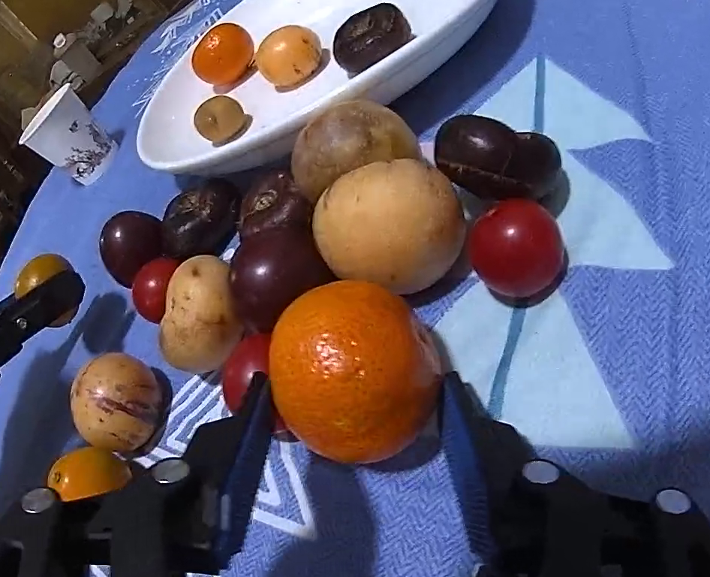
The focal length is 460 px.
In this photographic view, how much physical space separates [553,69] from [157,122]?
0.244 metres

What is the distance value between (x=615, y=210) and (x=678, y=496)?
0.307 feet

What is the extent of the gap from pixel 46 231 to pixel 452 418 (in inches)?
17.29

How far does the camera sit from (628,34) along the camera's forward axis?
15.9 cm

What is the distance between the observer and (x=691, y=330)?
10.0 cm

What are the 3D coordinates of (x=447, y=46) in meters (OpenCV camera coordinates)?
(0.038, -0.099, 0.169)

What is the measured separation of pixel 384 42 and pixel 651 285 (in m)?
0.154

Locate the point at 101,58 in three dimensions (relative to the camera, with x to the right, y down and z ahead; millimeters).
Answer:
(-815, -725, 1184)

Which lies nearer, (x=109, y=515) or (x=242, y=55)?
(x=109, y=515)

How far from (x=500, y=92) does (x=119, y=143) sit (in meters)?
0.375

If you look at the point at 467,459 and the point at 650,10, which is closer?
the point at 467,459

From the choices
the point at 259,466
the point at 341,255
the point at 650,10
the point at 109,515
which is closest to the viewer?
the point at 109,515

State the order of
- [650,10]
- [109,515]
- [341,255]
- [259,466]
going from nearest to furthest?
[109,515]
[259,466]
[341,255]
[650,10]

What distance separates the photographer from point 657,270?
11.4 cm

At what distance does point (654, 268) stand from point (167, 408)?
0.191 m

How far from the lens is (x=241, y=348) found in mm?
140

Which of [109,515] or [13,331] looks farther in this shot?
[13,331]

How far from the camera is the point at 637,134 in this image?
13.6 cm

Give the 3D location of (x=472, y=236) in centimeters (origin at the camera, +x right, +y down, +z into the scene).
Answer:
(3.3, -1.4, 12.6)

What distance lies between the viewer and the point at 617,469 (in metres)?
0.095

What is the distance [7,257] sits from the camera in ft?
1.362

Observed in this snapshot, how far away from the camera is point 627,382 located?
0.104 m

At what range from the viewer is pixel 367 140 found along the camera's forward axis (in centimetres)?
14.2
